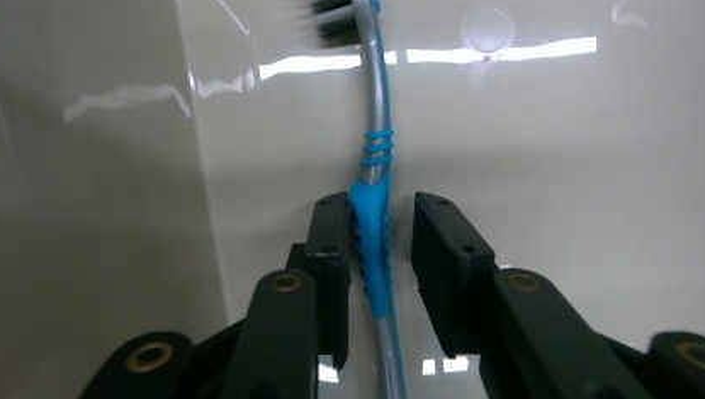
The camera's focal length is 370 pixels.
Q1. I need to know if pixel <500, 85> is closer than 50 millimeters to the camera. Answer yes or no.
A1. no

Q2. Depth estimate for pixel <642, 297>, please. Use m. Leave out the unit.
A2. 0.12

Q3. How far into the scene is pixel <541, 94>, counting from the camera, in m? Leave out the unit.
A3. 0.11

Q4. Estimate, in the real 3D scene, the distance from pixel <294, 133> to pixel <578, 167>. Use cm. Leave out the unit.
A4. 9

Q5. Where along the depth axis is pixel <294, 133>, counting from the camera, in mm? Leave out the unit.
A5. 110

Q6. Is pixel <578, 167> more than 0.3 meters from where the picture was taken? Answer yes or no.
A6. no

